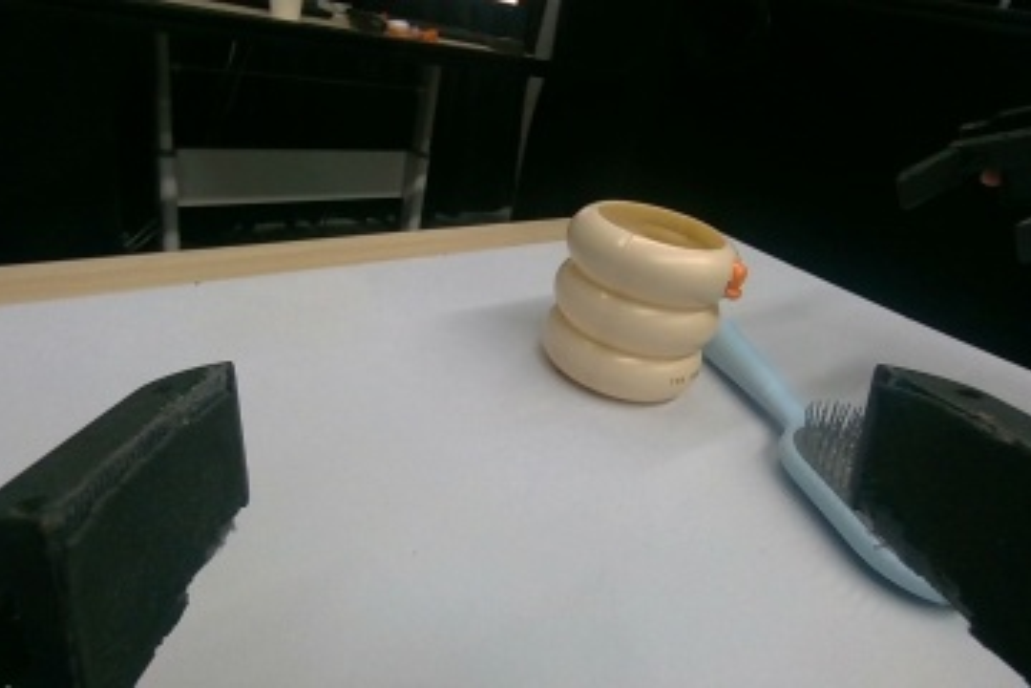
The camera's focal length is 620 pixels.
Could a parallel gripper set to 5.1 centimeters close around the cup?
No.
How far into the scene is the brush, counting from the camera in cm?
About 33.7 centimeters.
Range to the cup in cm?
About 34.5 centimeters.
